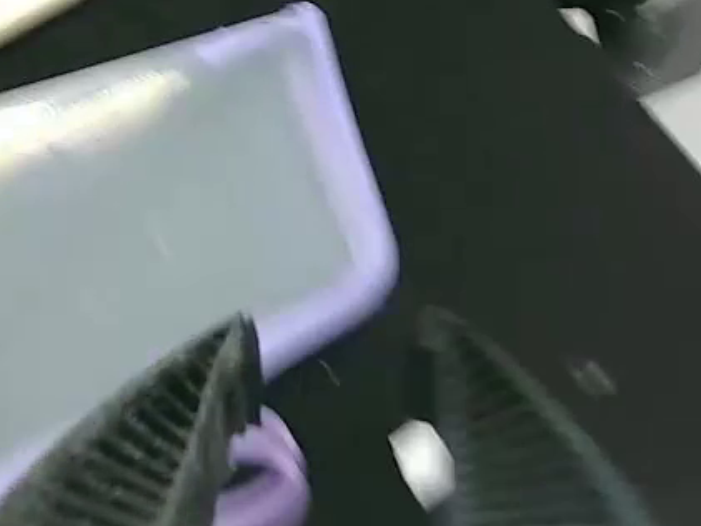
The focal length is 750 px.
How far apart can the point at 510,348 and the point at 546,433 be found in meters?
0.285

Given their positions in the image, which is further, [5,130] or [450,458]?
[5,130]

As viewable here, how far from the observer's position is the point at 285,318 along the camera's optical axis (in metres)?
0.322

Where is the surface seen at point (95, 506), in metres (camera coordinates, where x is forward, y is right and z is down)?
(0.090, -0.030, 0.029)

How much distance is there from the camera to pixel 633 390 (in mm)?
412

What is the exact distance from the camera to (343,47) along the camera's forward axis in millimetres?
364

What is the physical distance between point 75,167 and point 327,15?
0.147 meters

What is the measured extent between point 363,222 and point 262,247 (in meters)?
0.053

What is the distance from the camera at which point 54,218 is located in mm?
282

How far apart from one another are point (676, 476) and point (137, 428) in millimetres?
382

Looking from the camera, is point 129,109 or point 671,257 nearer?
point 129,109

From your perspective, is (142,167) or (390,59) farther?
(390,59)

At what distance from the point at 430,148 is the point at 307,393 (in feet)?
0.456

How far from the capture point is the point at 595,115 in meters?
0.438

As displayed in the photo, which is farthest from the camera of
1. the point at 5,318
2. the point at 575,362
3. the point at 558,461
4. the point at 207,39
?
the point at 575,362

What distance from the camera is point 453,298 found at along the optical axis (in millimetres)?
367

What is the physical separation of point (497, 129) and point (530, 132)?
23 mm

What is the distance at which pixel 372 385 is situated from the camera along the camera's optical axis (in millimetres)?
337

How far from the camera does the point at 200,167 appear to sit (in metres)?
0.315

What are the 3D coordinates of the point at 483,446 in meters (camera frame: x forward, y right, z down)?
(0.097, 0.017, 0.023)

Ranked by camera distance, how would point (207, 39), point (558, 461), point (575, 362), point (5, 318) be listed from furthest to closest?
point (575, 362) > point (207, 39) > point (5, 318) > point (558, 461)

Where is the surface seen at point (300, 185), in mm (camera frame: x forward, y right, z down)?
(338, -23, -35)

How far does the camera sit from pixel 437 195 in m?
0.374
